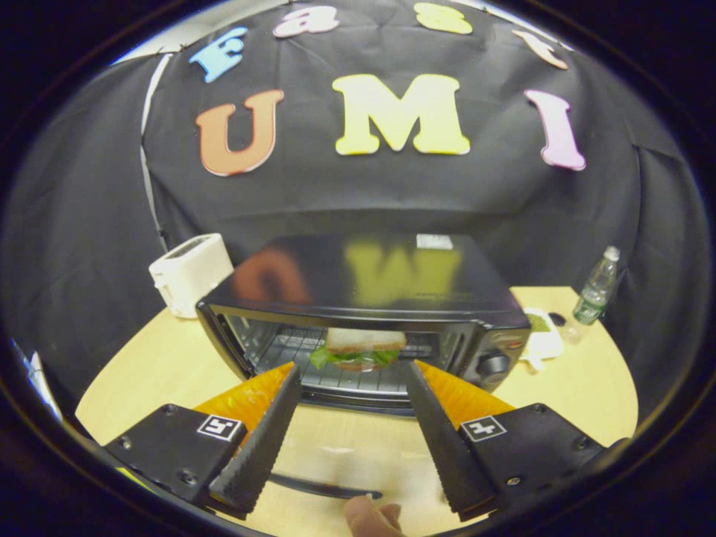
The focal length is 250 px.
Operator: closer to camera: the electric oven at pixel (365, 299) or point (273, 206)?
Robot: The electric oven at pixel (365, 299).
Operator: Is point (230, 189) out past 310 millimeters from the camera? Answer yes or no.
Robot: Yes.
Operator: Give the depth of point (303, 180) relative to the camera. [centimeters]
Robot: 58.5 centimeters.
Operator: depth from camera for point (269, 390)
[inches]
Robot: 4.1 inches.
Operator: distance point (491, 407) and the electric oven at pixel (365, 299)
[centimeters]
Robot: 15.5 centimeters.
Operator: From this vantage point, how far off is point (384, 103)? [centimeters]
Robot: 48.1 centimeters.
